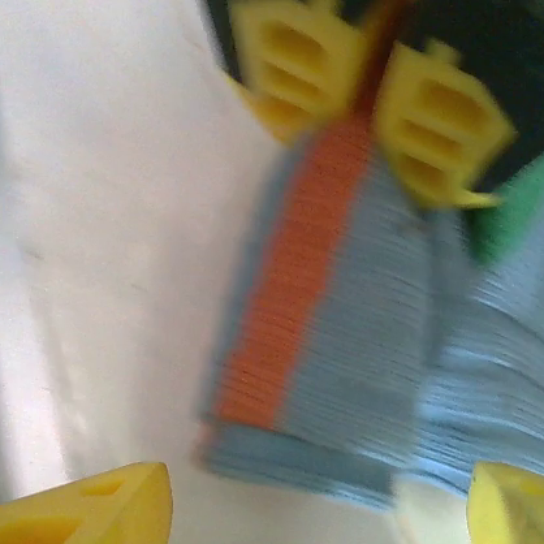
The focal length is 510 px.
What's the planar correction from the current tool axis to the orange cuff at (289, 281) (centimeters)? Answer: Left 1 cm / up 4 cm.
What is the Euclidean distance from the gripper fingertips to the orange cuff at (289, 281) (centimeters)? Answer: 4 cm.
